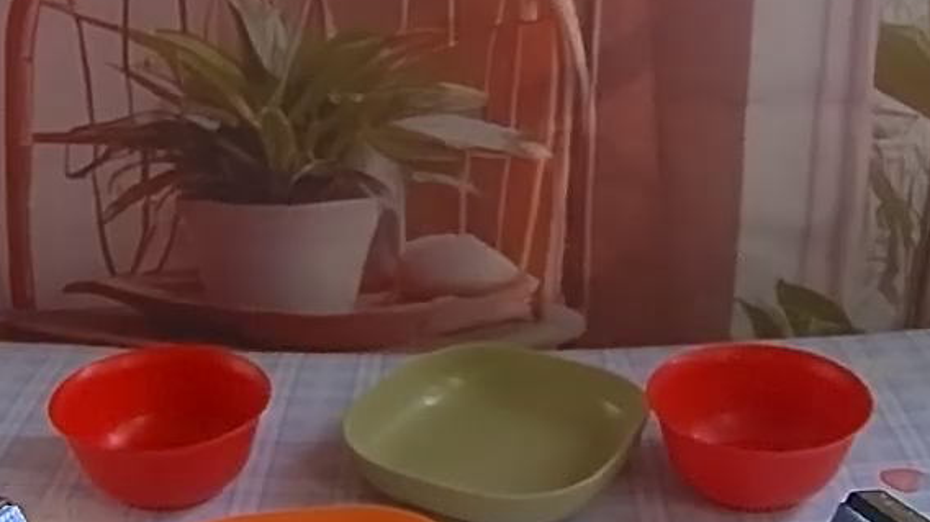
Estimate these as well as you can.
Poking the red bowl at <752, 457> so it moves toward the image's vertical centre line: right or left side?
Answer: right
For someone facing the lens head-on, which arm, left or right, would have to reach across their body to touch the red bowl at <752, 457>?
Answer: right
